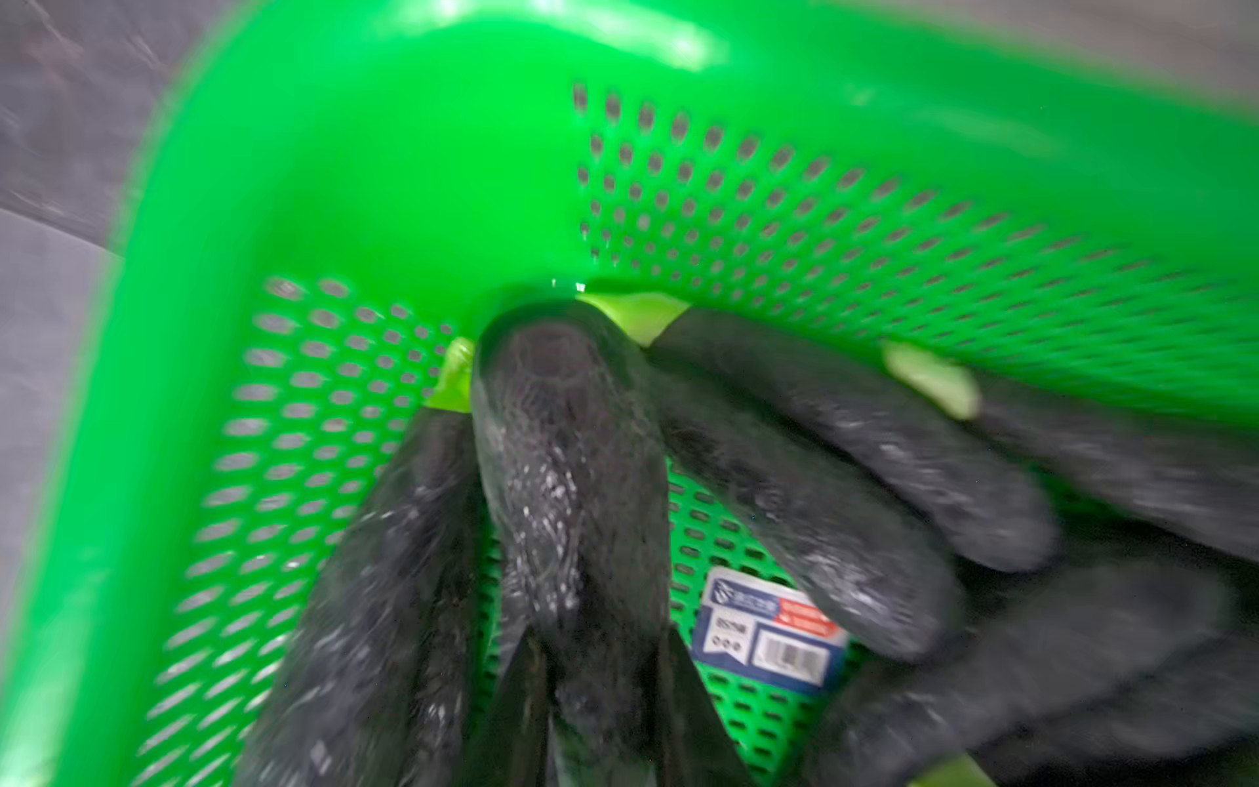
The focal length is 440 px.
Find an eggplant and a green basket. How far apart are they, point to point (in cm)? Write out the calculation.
Eggplant: pixel (863, 555), depth ~ 12.2 cm
Green basket: pixel (850, 176), depth ~ 9.2 cm
Offset in the image plane ~ 8.7 cm
Depth offset = 12.2 - 9.2 = 3.0 cm
Straight-line distance = sqrt(offset in the image plane**2 + depth offset**2) = sqrt(8.7**2 + 3.0**2) = 9.2 cm
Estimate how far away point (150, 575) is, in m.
0.086
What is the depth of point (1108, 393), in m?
0.130
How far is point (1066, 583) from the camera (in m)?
0.131
